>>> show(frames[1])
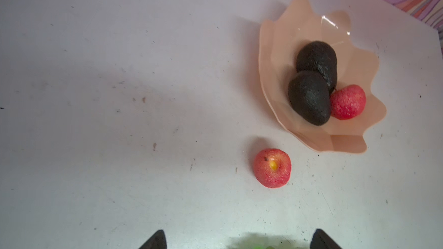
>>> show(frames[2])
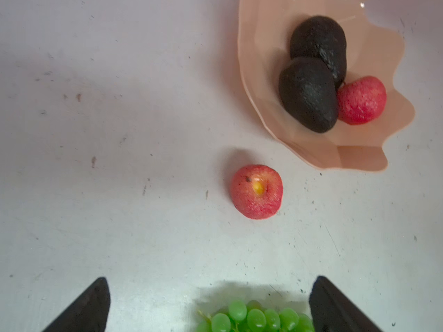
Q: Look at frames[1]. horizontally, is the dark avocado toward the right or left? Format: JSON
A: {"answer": "right"}
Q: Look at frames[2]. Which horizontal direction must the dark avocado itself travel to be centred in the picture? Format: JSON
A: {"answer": "left"}
